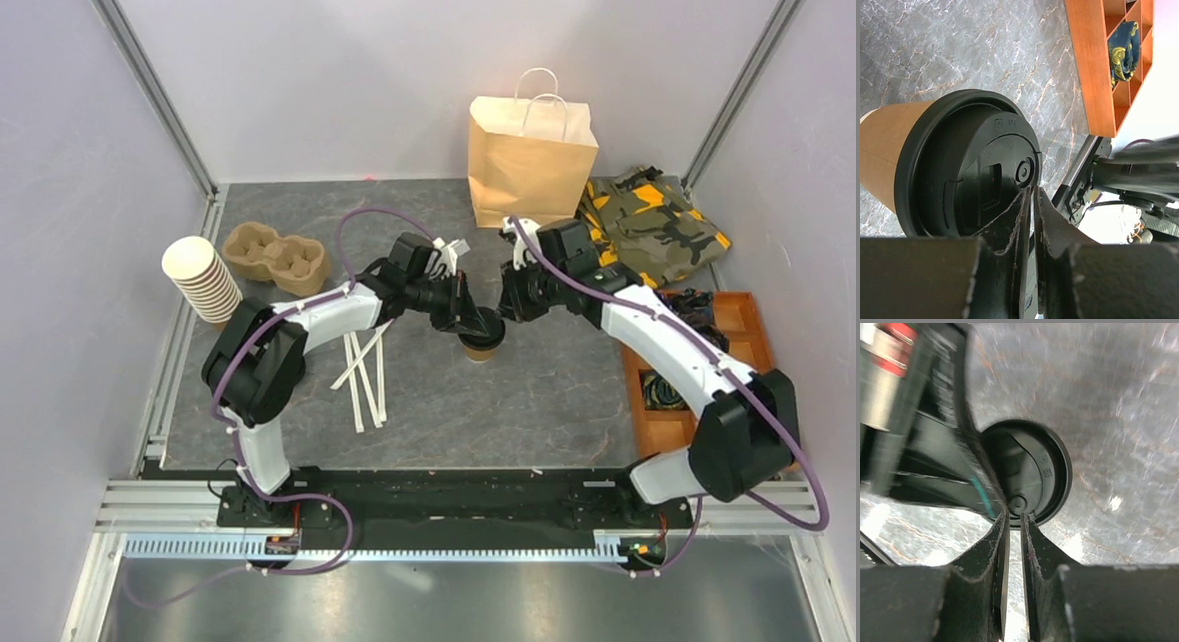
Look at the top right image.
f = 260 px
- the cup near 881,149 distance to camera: 13.4 centimetres
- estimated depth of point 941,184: 10.7 centimetres
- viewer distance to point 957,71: 22.5 centimetres
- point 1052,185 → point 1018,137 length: 27.2 centimetres
